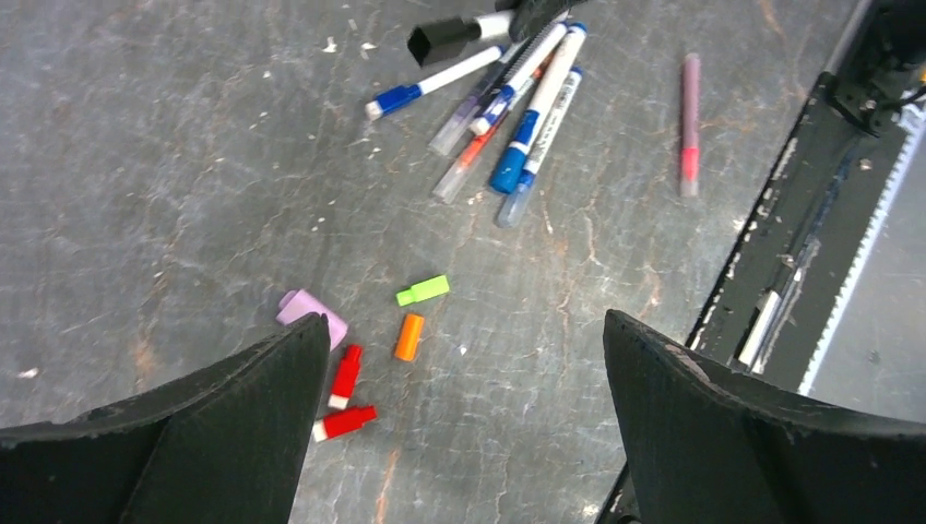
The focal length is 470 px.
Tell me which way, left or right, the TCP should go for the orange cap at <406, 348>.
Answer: left
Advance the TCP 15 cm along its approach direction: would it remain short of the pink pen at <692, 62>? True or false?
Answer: true
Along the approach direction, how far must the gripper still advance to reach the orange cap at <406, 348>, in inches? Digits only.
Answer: 3.0
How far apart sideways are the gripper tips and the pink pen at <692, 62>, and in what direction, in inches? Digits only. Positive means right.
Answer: 7.4
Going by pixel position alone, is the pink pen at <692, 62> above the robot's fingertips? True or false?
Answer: true
